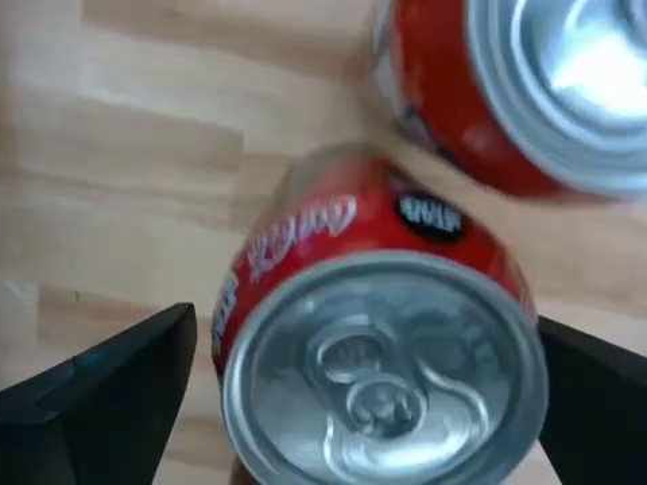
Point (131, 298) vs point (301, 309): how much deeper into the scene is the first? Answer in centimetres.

13.4

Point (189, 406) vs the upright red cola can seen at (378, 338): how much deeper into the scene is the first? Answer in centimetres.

15.1

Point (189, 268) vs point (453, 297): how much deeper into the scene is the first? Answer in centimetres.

12.7

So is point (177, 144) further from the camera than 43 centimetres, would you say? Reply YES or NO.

NO

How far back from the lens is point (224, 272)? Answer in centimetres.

20.0

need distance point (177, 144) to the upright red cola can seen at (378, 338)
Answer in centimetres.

14.1

